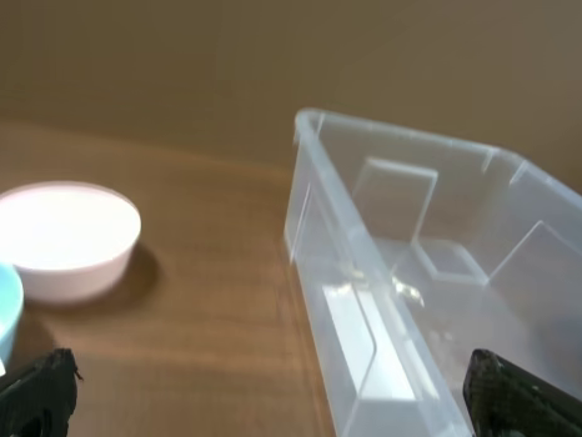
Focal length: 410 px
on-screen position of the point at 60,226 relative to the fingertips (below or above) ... above
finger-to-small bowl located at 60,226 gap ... 34.3 cm
